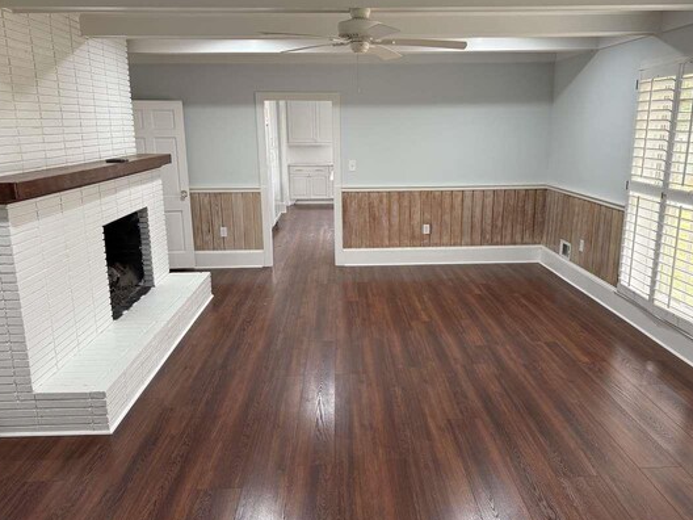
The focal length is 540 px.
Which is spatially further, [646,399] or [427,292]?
[427,292]

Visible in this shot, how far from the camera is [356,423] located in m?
3.05

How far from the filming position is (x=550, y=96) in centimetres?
630

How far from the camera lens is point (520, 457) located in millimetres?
2704

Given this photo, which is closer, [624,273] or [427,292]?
[624,273]

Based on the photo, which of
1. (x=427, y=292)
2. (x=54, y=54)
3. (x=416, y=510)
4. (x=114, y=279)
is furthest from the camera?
(x=427, y=292)

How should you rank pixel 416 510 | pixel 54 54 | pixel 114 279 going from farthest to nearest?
pixel 114 279, pixel 54 54, pixel 416 510

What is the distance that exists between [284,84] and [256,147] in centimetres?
77

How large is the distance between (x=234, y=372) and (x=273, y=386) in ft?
1.24

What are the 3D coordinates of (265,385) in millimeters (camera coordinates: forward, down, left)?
(3540, 820, 527)

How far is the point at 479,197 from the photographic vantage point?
21.3 ft

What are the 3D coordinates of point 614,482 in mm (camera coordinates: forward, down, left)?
(2492, 1041, -1256)

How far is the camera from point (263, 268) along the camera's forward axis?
255 inches

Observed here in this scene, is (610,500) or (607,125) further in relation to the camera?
(607,125)

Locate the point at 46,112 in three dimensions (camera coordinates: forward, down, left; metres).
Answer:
(3.40, -0.92, 1.86)

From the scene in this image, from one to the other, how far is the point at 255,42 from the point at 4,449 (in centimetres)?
369

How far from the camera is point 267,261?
6538mm

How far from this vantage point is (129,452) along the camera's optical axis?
111 inches

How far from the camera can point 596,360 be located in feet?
12.5

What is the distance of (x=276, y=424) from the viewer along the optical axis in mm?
3059

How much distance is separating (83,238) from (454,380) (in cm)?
262

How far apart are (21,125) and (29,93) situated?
22 centimetres

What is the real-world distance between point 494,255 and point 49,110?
16.2 feet
